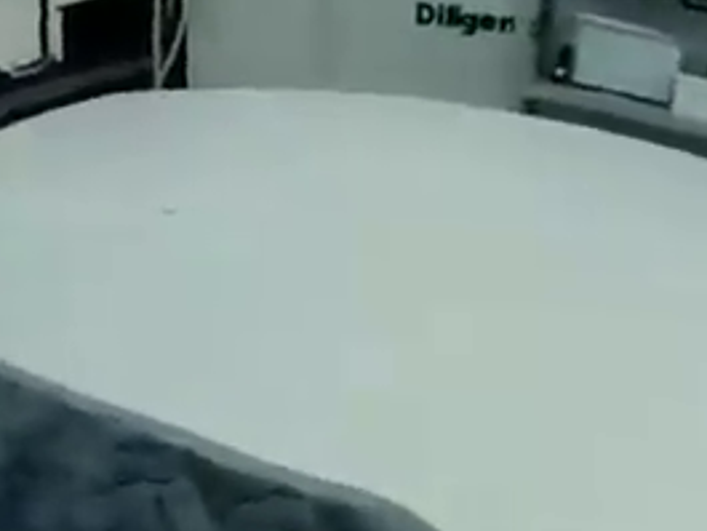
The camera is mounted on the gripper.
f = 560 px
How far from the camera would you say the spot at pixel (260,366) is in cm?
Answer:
21.1 cm
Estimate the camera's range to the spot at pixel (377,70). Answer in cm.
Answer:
254.9 cm
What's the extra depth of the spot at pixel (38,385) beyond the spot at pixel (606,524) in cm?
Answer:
5.6 cm
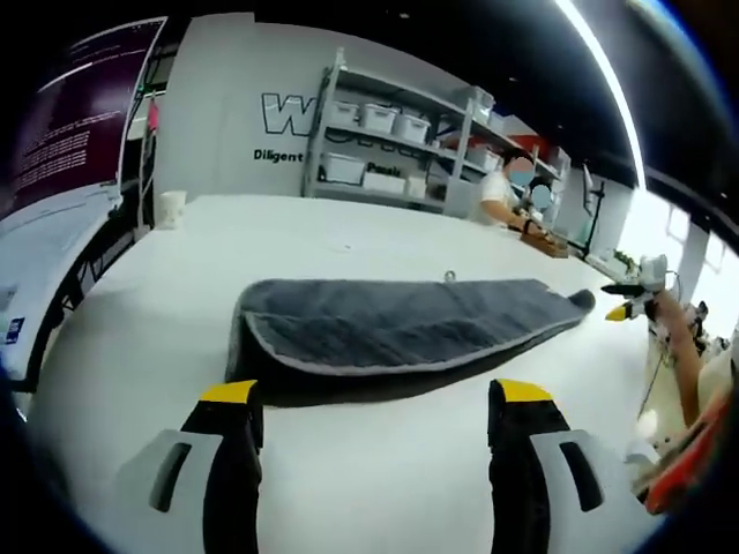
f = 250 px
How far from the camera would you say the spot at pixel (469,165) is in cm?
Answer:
249.1 cm
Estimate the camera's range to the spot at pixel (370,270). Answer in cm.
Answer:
43.4 cm
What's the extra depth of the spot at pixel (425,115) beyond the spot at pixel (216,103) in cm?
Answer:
102.4 cm
